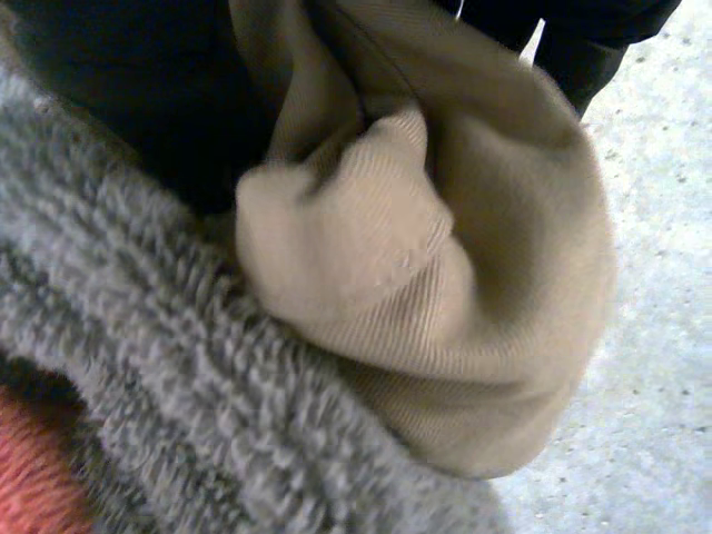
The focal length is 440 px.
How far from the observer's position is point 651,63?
1.620ft

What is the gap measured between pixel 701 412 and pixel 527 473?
191mm

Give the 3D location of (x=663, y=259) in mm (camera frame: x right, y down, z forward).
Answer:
(339, -4, 473)

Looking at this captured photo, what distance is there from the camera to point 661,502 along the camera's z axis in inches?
17.72

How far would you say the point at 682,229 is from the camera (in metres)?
0.474

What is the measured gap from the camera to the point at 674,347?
46.3cm

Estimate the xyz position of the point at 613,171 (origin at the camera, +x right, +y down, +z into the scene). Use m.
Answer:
(0.292, -0.102, 0.486)

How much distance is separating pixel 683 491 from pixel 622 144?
0.374 metres

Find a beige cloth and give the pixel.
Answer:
[445,278]

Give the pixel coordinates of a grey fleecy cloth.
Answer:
(166, 368)

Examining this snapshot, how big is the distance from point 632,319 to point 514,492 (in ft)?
0.737

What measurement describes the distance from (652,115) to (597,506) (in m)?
0.431

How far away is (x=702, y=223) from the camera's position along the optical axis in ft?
1.551

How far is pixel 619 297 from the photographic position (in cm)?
47.3

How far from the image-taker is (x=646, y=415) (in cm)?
45.9

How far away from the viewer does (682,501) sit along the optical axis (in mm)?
449
